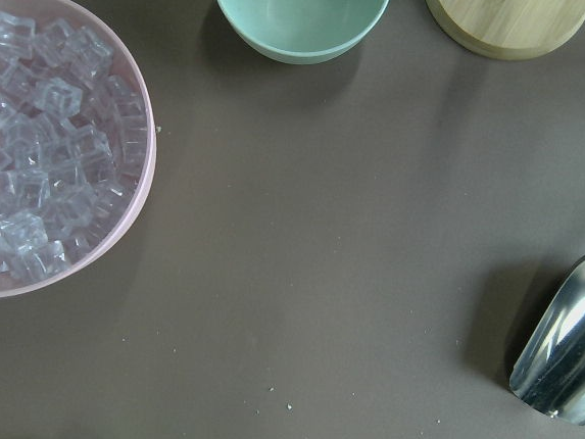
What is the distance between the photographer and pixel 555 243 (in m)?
0.39

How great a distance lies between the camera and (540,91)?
40.5 centimetres

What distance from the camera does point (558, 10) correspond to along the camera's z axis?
0.40 m

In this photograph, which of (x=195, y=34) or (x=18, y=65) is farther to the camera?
(x=195, y=34)

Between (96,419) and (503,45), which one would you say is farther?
(503,45)

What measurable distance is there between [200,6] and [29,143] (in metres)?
0.18

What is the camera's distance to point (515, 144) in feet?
1.31

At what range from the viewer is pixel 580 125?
0.40 meters

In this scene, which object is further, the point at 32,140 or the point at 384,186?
the point at 384,186

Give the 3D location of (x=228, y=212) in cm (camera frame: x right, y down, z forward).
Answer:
(-5.3, -0.5, 38.7)

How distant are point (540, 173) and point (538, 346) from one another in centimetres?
14.3

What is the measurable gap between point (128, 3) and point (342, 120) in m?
0.21

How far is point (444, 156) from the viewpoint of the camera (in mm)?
397

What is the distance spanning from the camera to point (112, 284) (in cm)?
37.9

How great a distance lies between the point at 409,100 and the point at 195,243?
8.50 inches

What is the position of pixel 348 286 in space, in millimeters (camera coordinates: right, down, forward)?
(46, 54, 383)

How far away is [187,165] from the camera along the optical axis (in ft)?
1.28

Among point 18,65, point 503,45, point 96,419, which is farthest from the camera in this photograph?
point 503,45

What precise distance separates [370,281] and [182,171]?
0.18m

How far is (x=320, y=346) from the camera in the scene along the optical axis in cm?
37.7

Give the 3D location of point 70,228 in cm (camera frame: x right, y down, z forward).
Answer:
(-14.9, 0.6, 31.8)

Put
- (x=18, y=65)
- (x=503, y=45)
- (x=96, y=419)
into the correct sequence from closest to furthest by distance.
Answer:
(x=18, y=65), (x=96, y=419), (x=503, y=45)

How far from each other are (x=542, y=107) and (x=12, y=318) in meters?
0.47
